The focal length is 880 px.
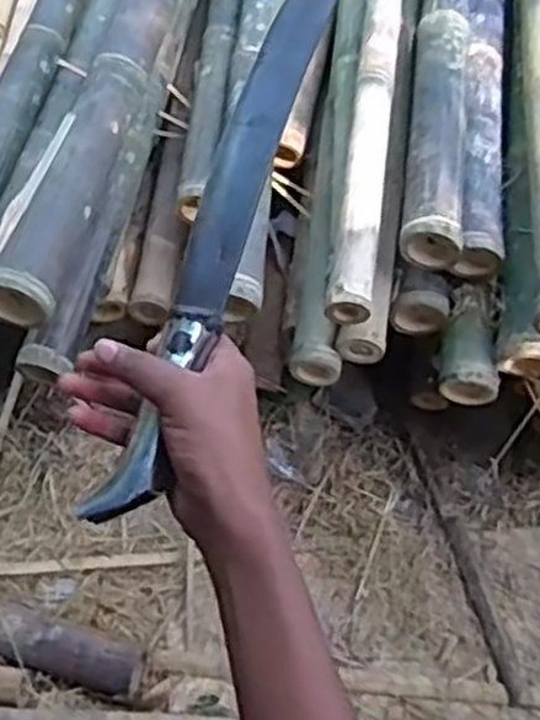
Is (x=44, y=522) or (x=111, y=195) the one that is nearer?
(x=111, y=195)

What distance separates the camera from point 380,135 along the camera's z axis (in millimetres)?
1273

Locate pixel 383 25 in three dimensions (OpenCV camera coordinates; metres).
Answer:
(0.179, -0.530, 1.358)

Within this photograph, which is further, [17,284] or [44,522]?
[44,522]

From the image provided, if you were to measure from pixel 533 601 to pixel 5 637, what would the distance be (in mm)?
829

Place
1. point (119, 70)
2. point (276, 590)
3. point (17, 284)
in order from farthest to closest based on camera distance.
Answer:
point (119, 70), point (17, 284), point (276, 590)

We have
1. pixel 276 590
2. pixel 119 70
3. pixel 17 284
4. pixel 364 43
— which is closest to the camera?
pixel 276 590

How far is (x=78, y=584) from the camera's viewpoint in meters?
1.444

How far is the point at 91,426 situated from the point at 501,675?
110.4 centimetres

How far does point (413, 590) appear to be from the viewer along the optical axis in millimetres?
1458

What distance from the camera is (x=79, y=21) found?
1592mm

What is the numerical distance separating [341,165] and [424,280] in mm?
210

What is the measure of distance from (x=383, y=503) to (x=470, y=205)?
0.548m

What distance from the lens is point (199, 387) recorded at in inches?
18.30

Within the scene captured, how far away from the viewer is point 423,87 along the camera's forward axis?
1.308m

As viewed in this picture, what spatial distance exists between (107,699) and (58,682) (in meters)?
0.080

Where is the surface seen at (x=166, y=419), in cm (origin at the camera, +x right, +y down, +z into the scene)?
(-5.5, 3.1, 46.6)

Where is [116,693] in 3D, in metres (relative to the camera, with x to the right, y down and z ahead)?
(-0.231, 0.497, 1.362)

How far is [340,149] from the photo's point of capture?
1316mm

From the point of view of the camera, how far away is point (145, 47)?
1.336 m

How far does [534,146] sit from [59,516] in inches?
38.30

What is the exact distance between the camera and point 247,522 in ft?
1.449

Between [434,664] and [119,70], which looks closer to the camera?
[119,70]
